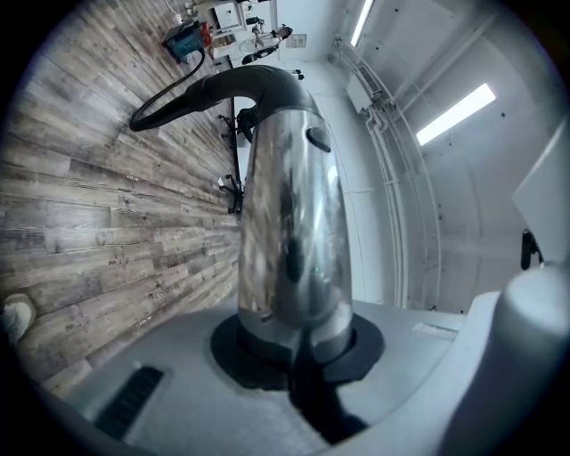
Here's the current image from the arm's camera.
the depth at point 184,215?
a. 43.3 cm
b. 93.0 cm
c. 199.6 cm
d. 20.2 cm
b
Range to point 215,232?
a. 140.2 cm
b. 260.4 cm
a
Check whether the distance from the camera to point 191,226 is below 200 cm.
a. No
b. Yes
b
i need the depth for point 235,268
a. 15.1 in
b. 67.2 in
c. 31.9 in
b
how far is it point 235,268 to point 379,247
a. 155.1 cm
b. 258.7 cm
b
